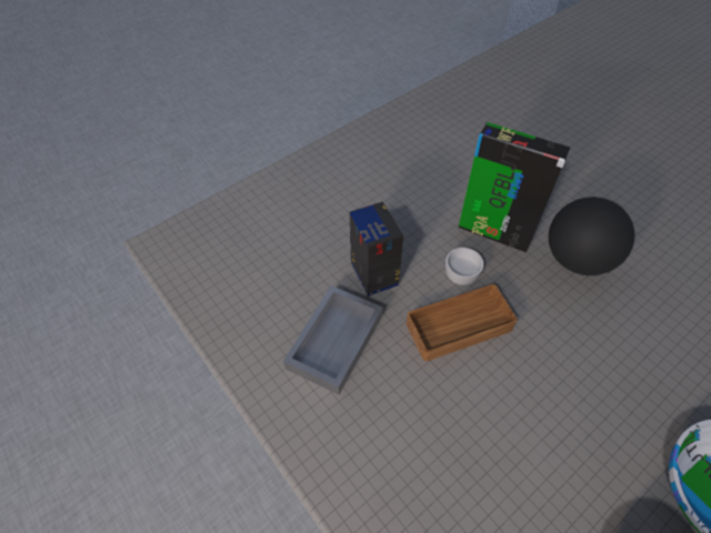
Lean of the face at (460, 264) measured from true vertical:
89°
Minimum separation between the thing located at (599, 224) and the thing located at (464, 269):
55 mm
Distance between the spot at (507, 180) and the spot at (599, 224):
75 mm
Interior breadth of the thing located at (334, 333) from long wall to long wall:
36 mm
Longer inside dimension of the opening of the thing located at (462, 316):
73 mm
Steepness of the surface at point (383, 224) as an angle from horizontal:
0°
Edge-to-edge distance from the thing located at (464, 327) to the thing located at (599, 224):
55 mm
